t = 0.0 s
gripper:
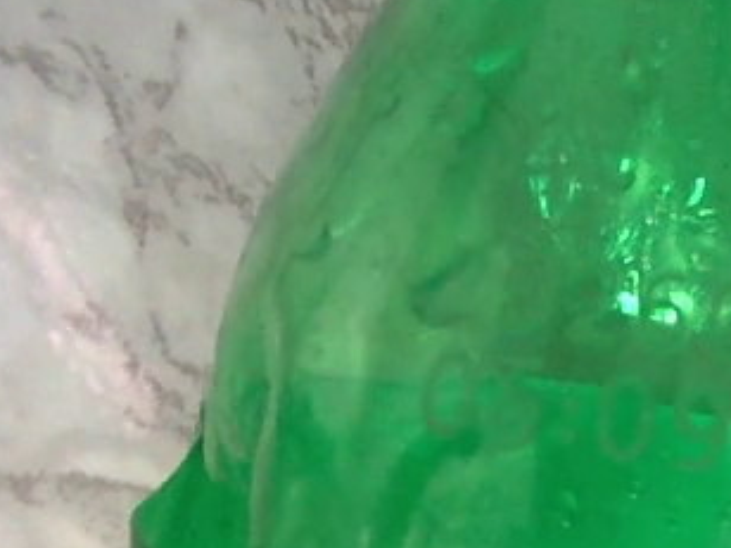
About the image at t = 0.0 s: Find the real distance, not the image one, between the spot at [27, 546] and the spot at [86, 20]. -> Approx. 56 millimeters.
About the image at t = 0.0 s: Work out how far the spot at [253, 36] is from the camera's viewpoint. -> Approx. 98 millimeters.
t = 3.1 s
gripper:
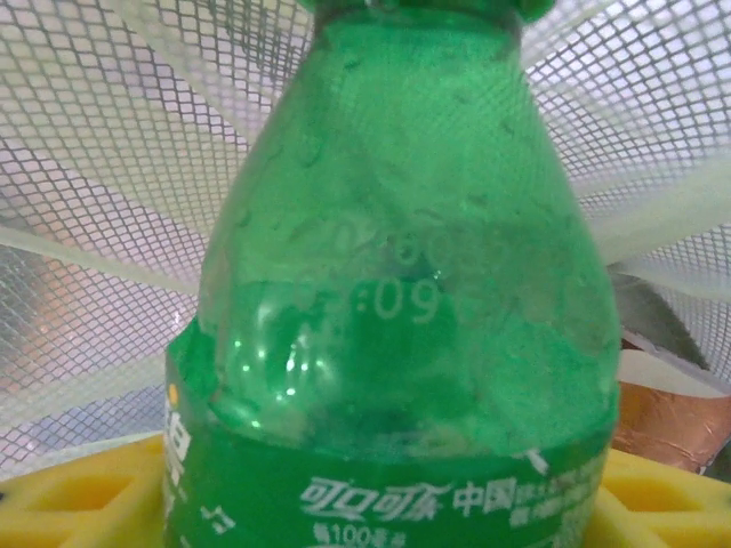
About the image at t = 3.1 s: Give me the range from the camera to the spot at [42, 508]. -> Approx. 63 millimeters.
